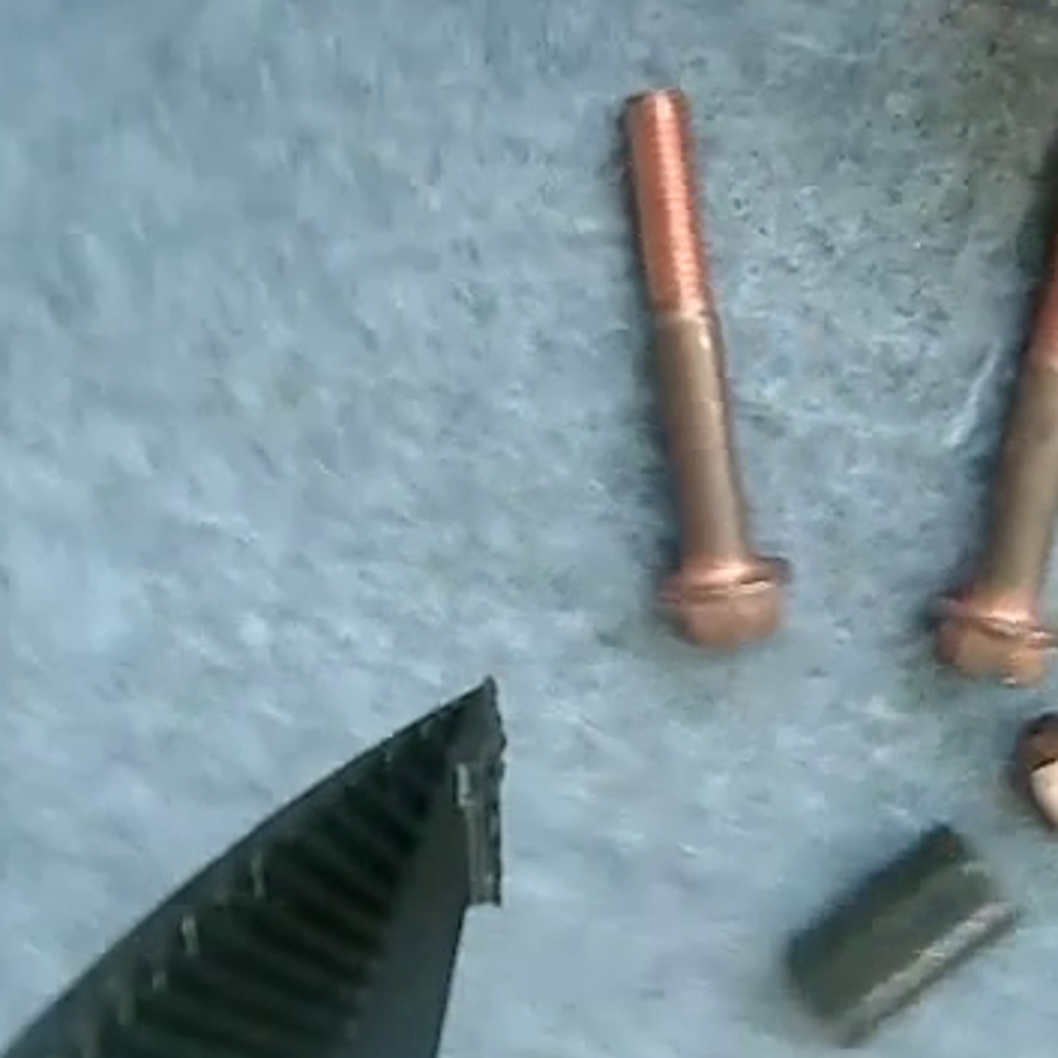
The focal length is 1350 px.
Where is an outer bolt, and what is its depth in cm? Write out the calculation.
Location: (690, 376)
Edge pixels: (681, 97), (727, 647)
Span in the image = √((727 - 681)² + (647 - 97)²) = 552 px
Physical span ≈ 7.5 cm
Depth = focal length × physical span / span in the image = 1350 × 7.5 / 552 = 18.3 cm
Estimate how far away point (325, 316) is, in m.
0.19
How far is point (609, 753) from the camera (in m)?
0.20
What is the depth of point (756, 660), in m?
0.20
